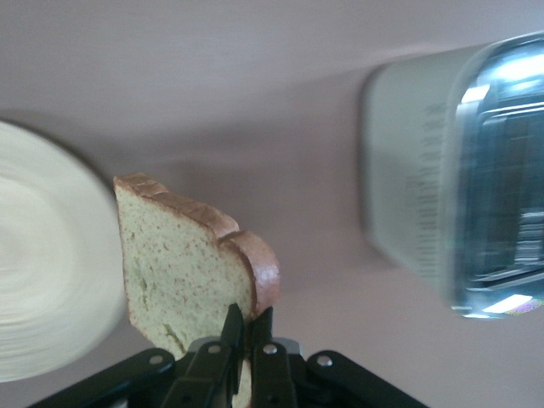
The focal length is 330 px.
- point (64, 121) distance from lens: 34.7 cm
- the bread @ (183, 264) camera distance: 17.5 cm
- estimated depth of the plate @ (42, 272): 37.0 cm
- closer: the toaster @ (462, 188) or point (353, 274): the toaster @ (462, 188)
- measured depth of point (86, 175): 37.0 cm
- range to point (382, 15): 38.2 cm
